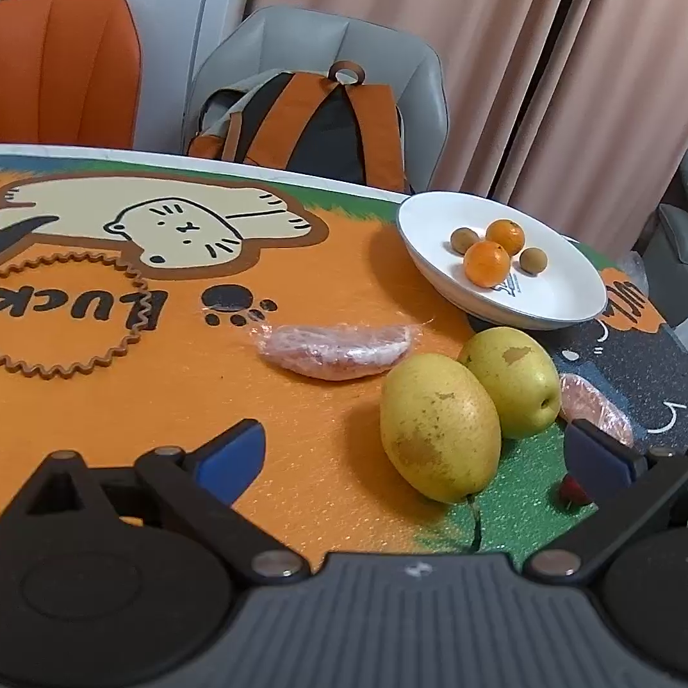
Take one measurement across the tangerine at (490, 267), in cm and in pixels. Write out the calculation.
Physical span ≈ 4.0 cm
Edges: (470, 247), (503, 280)
Span in pixels = sqrt((503 - 470)^2 + (280 - 247)^2) = 47 px
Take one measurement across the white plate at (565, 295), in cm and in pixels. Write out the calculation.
Physical span ≈ 19.1 cm
Edges: (398, 214), (598, 314)
Span in pixels = sqrt((598 - 398)^2 + (314 - 214)^2) = 224 px
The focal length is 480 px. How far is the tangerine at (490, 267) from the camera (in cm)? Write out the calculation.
Distance = focal length * physical span / span in pixels = 480 * 4.0 / 47 = 40.9 cm
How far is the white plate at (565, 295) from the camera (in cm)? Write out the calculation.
Distance = focal length * physical span / span in pixels = 480 * 19.1 / 224 = 40.9 cm
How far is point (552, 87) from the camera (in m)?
1.47
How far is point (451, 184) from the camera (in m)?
1.67
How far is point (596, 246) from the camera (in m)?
2.01
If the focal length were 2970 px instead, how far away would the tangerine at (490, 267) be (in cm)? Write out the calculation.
Distance = focal length * physical span / span in pixels = 2970 * 4.0 / 47 = 252.8 cm
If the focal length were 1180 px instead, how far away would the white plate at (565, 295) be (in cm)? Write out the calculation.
Distance = focal length * physical span / span in pixels = 1180 * 19.1 / 224 = 100.6 cm
